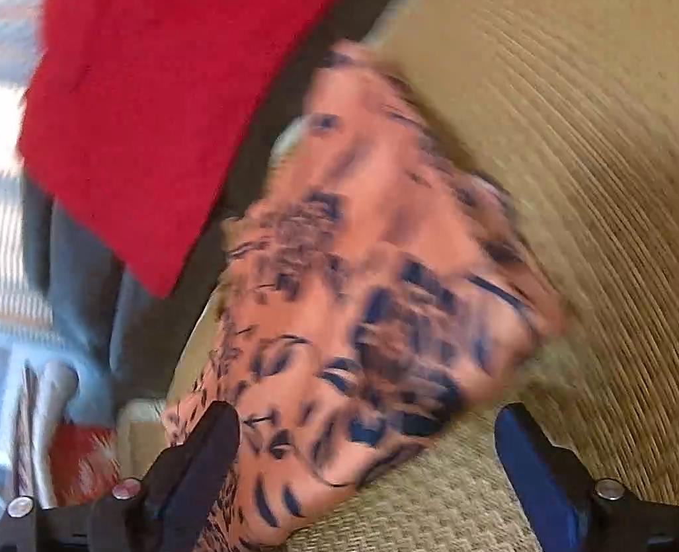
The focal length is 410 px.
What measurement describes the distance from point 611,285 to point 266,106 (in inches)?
16.66

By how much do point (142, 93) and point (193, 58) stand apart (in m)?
0.104

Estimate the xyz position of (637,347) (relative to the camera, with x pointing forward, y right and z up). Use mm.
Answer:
(88, 81, -19)

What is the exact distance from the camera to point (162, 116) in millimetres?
481

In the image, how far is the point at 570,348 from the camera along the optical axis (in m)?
0.107

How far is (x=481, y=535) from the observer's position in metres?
0.111

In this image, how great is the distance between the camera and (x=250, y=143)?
47.3 cm

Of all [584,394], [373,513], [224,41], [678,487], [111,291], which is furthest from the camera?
[111,291]

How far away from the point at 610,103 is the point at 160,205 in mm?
588

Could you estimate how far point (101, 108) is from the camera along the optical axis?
19.69 inches

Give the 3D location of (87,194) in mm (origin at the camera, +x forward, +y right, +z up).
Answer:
(598, -436, 144)

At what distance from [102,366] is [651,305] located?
115.7 centimetres

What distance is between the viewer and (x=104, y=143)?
534mm

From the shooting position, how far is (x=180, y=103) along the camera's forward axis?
1.517 ft

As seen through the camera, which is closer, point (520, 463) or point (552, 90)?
point (520, 463)

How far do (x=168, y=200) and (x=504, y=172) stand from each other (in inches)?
20.66

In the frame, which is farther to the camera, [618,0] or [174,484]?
[618,0]

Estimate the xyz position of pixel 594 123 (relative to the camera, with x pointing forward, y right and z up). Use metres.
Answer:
(0.112, 0.085, 0.053)

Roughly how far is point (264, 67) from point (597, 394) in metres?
0.440

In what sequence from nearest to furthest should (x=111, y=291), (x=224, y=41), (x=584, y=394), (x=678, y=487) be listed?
(x=678, y=487) → (x=584, y=394) → (x=224, y=41) → (x=111, y=291)

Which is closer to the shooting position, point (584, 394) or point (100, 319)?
point (584, 394)

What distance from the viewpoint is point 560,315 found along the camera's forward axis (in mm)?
110

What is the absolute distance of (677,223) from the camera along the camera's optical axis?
8.3cm
